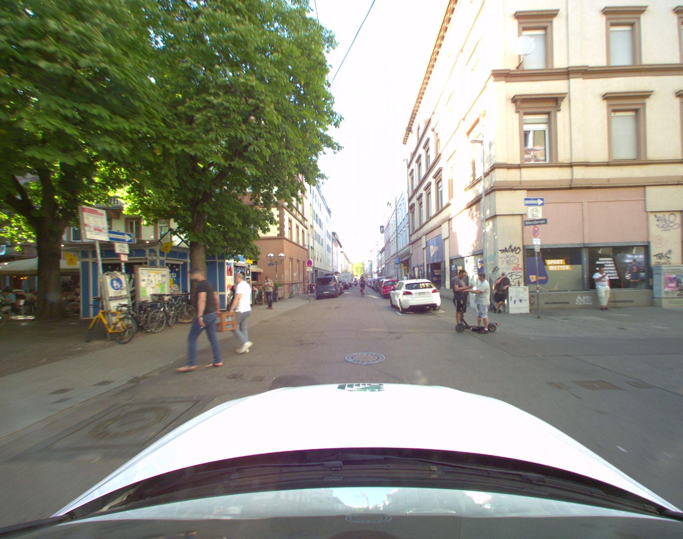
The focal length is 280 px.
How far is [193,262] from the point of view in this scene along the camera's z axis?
1134 cm

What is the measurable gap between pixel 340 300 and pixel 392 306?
17.6ft

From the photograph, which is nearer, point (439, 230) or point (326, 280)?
point (439, 230)

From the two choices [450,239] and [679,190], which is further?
[450,239]

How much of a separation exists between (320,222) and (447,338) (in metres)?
41.6

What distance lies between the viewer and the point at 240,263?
50.3 ft

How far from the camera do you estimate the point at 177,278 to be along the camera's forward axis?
1357 cm

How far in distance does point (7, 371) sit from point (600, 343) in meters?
11.9

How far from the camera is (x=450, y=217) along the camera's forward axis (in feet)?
53.7

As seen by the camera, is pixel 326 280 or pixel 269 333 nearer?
pixel 269 333

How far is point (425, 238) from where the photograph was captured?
2275 cm

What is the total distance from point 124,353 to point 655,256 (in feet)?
59.5

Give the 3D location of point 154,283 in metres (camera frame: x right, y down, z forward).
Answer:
(-5.97, 0.45, 9.34)

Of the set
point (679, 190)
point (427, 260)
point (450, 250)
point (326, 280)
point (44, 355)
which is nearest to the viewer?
point (44, 355)

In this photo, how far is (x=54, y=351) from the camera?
6.89 m

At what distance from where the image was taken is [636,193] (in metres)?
10.8

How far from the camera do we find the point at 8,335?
9.09 metres

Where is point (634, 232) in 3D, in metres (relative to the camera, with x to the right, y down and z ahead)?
(11.86, -1.46, 10.74)

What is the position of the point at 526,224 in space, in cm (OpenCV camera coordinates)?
(644, -152, 942)

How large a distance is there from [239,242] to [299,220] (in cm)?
1804

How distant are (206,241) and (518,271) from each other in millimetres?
12485

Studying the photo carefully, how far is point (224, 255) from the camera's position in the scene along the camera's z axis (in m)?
13.7

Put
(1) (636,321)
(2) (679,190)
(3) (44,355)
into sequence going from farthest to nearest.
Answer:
(2) (679,190) → (1) (636,321) → (3) (44,355)
